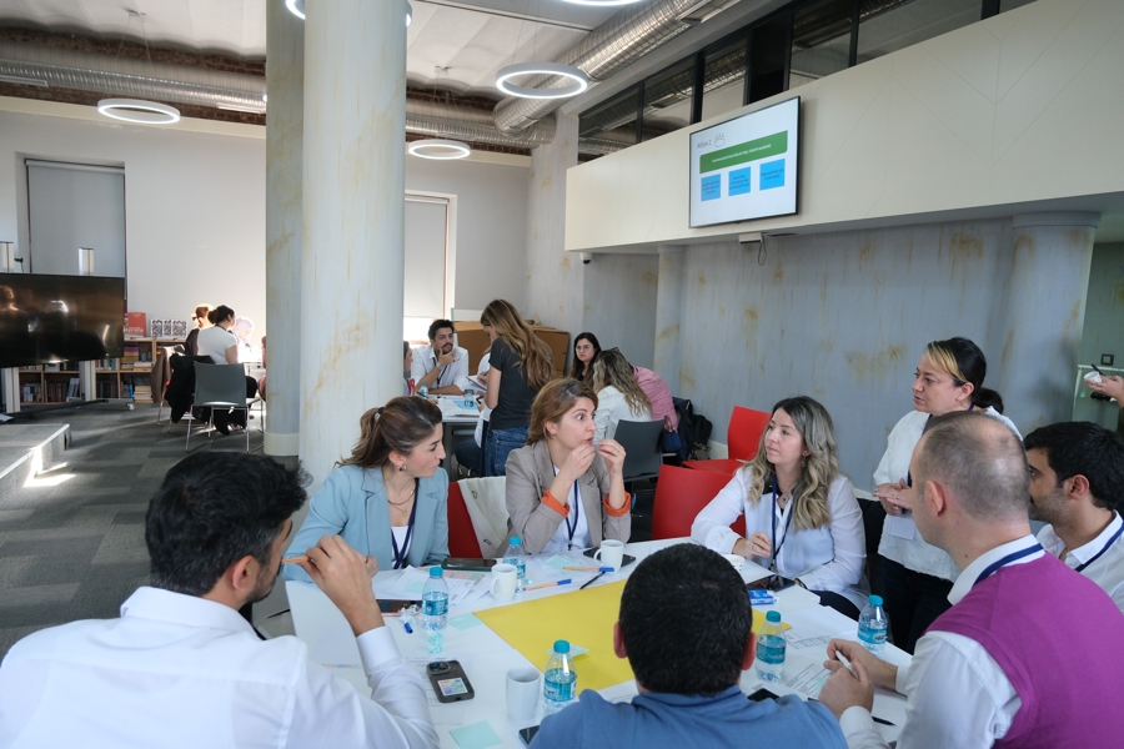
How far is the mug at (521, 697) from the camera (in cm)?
154.8
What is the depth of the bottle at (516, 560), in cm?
218.9
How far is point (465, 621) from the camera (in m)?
1.924
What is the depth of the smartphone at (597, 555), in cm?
245.8
